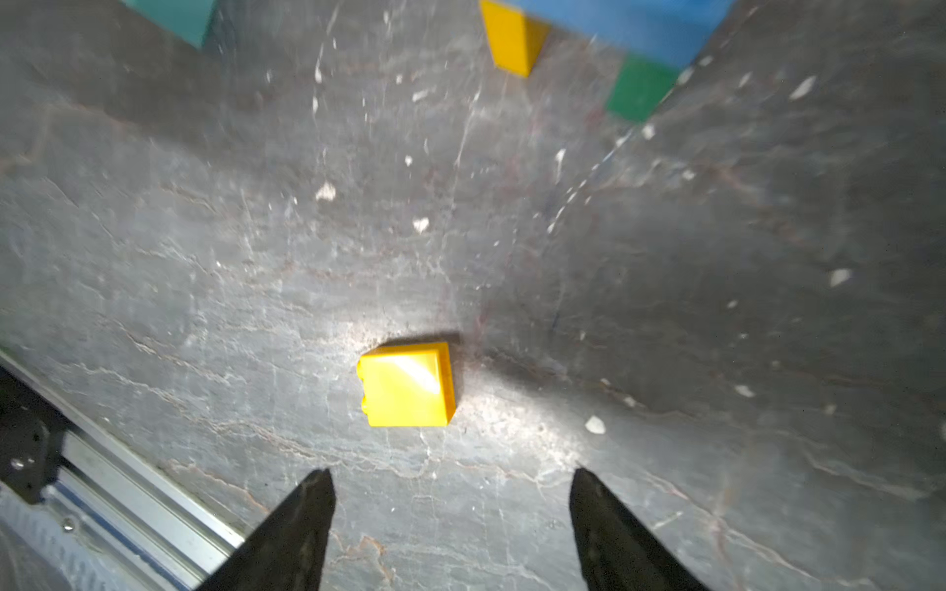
(1) If this photo were mirrored left-to-right, would the small yellow lego brick @ 405,374 then appear to the right of the green brick @ 628,95?
Solution: yes
(2) Scanning the photo bottom row first and moving up, which gets encountered later, the small yellow lego brick @ 405,374 or the green brick @ 628,95?
Solution: the green brick
(3) From which side of the photo should a sideways-moving cover start so that the green brick @ 628,95 stays visible longer than the small yellow lego brick @ 405,374, right or left?
Solution: left
